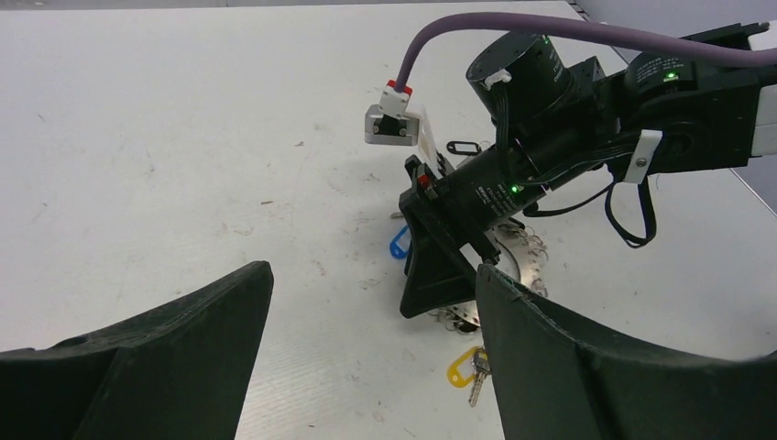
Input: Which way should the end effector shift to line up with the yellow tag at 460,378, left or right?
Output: right
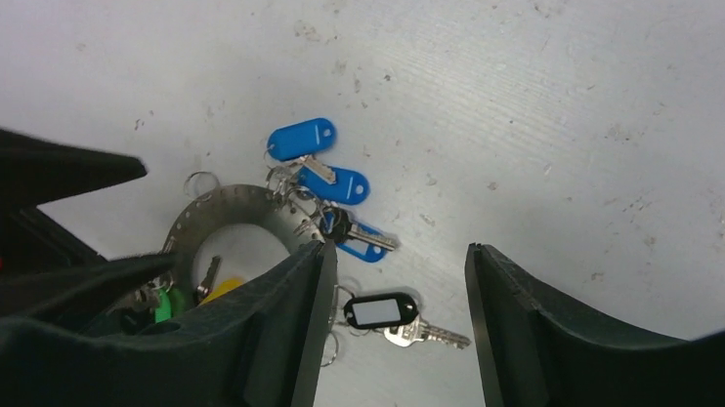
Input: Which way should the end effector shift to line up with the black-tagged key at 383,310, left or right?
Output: left
